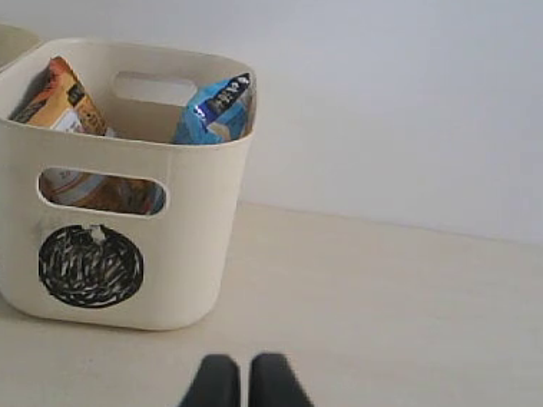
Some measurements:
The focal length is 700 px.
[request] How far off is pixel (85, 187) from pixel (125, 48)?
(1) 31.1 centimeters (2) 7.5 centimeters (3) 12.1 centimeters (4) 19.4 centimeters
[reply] 4
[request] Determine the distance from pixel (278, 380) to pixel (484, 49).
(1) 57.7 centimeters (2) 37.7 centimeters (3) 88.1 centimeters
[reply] 1
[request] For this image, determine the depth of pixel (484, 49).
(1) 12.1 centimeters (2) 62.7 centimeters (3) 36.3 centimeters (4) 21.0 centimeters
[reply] 2
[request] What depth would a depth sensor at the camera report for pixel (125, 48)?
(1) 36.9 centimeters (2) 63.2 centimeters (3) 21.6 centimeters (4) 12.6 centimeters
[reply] 2
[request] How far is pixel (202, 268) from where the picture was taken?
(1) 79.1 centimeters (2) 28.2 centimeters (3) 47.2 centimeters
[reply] 3
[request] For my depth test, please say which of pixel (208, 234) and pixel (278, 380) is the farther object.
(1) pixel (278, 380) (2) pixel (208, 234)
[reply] 2
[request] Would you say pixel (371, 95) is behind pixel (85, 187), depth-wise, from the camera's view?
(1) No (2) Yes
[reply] 2
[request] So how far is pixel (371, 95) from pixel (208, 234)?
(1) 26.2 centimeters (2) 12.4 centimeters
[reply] 1
